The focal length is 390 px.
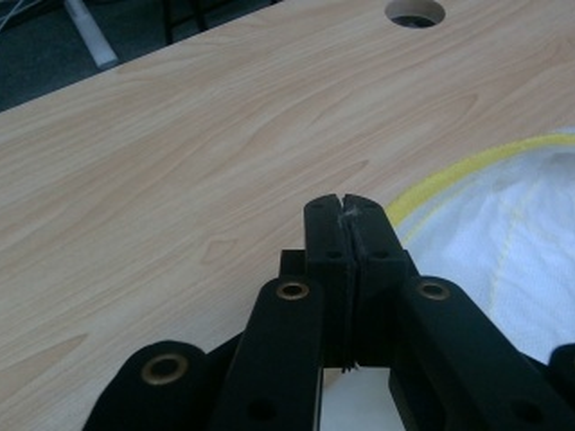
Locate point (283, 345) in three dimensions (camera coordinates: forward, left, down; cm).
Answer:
(6.0, 0.1, 2.0)

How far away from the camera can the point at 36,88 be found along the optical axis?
1.29 metres

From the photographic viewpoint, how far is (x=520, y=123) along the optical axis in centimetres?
24.3

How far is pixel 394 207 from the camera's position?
20.9 cm

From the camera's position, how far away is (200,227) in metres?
0.22

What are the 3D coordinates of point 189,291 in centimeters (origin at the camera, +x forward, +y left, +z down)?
(19.5, 4.8, 3.8)

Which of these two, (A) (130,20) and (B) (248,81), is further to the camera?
(A) (130,20)

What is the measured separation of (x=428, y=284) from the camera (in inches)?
2.96

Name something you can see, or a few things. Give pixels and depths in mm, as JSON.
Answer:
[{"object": "cloth", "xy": [570, 243], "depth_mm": 194}]

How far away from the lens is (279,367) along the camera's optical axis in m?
0.06

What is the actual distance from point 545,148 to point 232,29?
0.25m

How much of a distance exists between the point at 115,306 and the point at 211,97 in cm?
15.5

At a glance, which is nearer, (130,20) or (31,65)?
(31,65)

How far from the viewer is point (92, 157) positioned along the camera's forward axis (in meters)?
0.25

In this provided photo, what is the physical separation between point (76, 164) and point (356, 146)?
17.7 cm

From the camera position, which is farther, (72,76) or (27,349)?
(72,76)

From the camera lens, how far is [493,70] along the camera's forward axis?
27.2 cm

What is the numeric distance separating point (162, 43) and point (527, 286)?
1.43 meters
